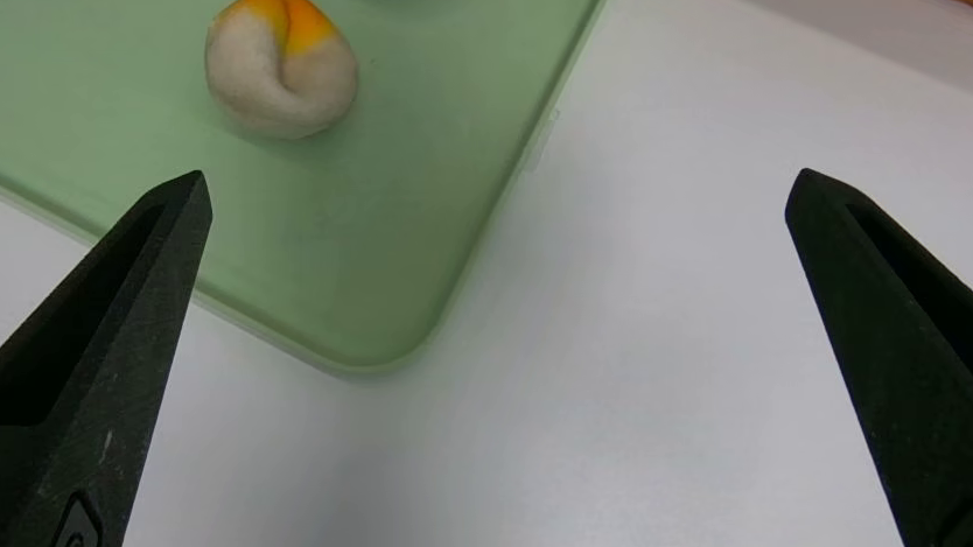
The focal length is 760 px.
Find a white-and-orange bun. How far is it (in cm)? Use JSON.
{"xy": [281, 63], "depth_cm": 29.5}
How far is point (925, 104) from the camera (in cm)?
32.6
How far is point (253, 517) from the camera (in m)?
0.290
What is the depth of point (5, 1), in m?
0.346
